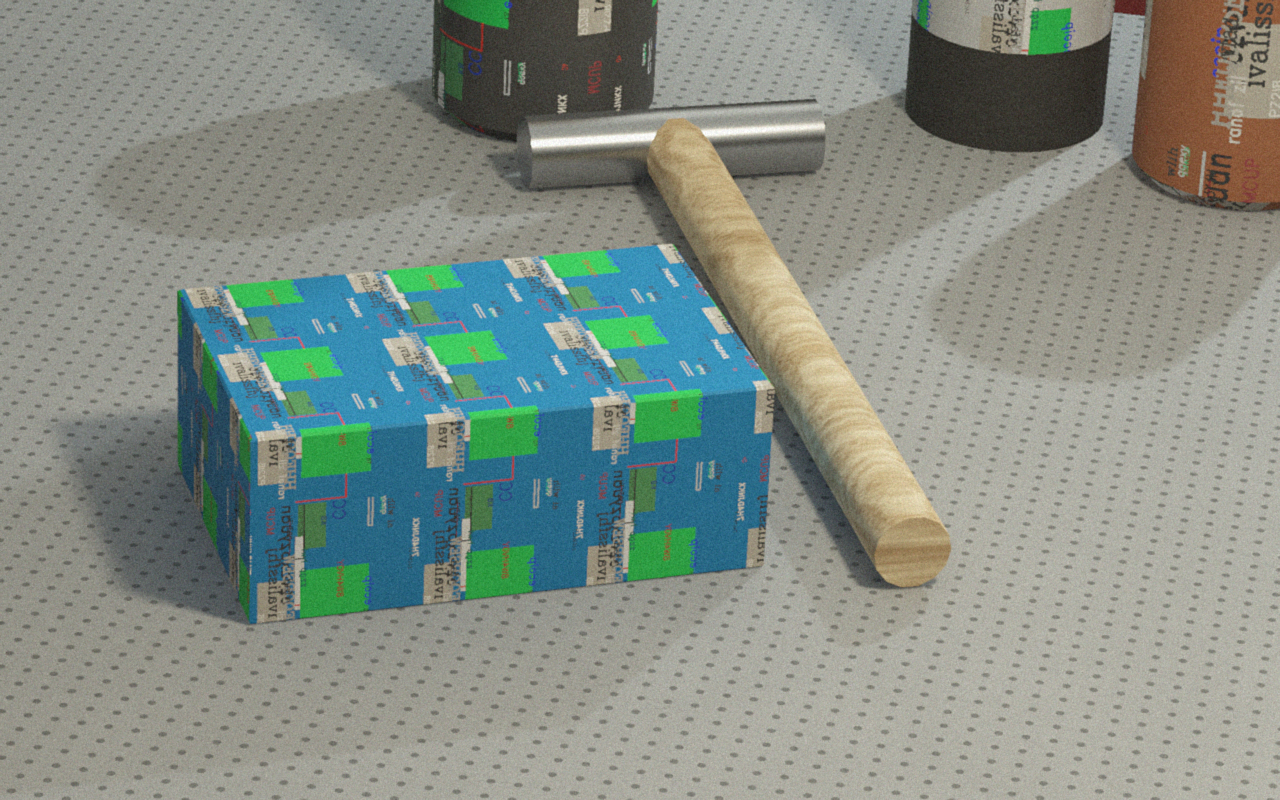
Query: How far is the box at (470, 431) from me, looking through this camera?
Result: 1.43m
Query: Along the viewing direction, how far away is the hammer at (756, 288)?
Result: 1.60m
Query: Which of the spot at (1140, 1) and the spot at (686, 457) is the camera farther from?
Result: the spot at (1140, 1)
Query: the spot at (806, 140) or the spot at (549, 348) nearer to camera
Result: the spot at (549, 348)
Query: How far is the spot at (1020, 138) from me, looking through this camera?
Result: 1.77m
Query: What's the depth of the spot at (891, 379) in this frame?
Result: 1.60m
